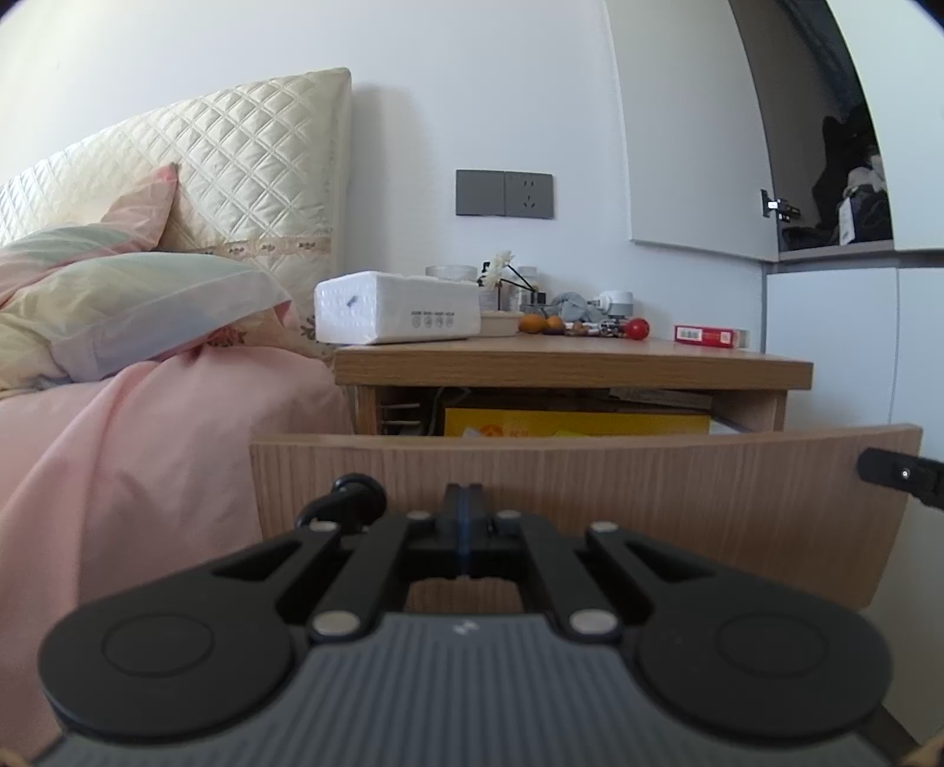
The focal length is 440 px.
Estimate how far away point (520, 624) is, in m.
0.060
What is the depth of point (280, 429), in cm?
36.1
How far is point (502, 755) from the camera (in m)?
0.035
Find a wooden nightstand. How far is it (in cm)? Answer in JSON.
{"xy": [567, 363], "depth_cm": 29.4}
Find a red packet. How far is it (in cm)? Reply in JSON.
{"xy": [711, 337], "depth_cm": 44.5}
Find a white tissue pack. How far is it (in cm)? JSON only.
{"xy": [396, 307], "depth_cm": 33.8}
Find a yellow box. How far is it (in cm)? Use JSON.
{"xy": [576, 423], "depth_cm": 33.7}
